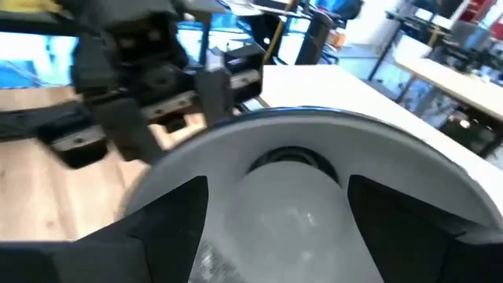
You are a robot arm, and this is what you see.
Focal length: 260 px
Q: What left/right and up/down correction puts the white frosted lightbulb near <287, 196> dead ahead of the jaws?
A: 0.6 cm to the right and 1.8 cm down.
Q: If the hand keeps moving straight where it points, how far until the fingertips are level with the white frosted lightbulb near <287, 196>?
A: 2.1 cm.
